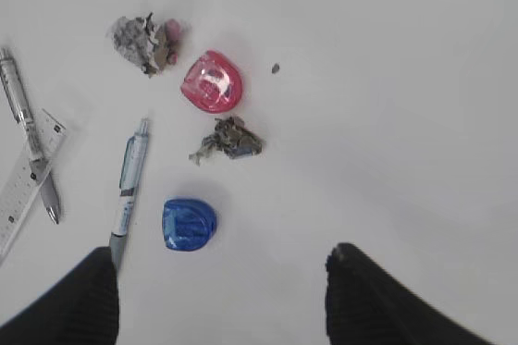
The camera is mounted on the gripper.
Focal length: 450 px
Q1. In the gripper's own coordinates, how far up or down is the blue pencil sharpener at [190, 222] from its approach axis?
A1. down: 10.7 cm

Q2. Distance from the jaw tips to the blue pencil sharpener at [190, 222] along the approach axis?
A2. 19.0 cm

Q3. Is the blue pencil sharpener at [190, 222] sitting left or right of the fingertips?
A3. left

